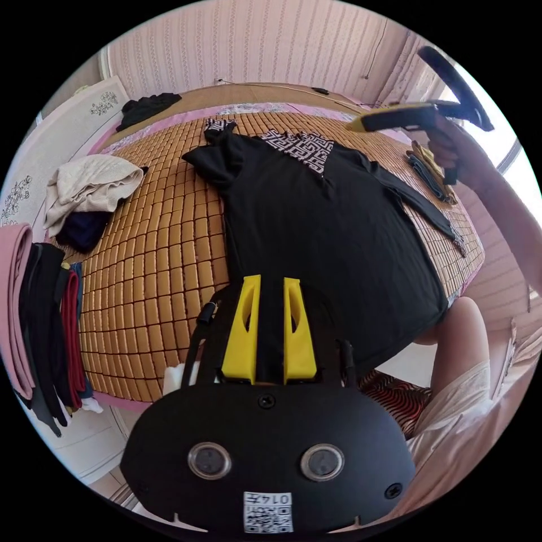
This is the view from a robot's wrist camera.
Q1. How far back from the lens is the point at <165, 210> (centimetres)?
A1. 24.5 centimeters

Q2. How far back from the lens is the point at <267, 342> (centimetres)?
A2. 19.2 centimeters

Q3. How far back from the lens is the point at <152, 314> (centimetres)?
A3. 19.2 centimeters

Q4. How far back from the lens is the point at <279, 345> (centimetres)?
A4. 19.2 centimeters

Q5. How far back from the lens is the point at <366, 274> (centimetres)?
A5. 24.0 centimeters

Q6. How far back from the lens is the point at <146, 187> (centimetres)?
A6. 26.1 centimeters

